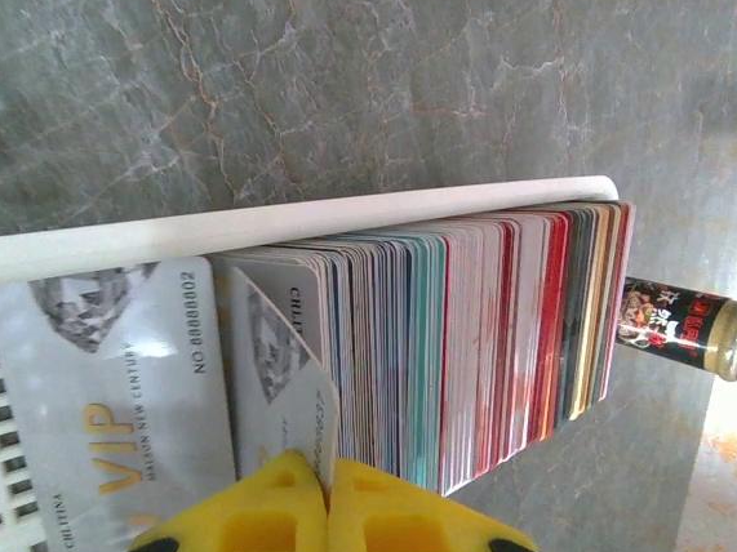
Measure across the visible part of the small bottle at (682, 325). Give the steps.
True size ≈ 3.5 cm
Edges: (675, 360), (690, 291)
Size in the image = √((690 - 675)² + (360 - 291)²) = 71 px
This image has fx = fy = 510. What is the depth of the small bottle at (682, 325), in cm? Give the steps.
Depth = focal length · true size / size in the image = 510 · 3.5 / 71 = 25.1 cm
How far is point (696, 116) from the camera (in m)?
0.319
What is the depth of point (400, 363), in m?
0.130
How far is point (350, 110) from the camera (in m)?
0.165
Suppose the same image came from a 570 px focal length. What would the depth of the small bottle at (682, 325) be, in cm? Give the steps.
Depth = focal length · true size / size in the image = 570 · 3.5 / 71 = 28.1 cm
